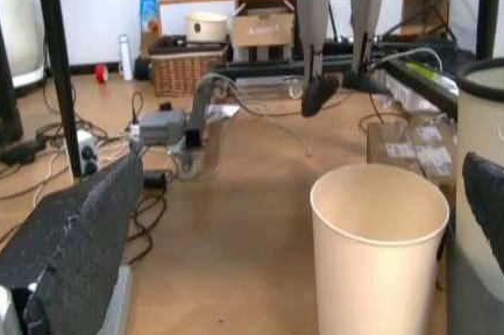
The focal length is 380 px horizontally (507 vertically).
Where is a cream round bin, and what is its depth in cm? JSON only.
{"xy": [377, 273], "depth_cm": 55.5}
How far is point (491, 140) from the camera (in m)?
0.453
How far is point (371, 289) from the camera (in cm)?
56.5
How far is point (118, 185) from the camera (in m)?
0.101
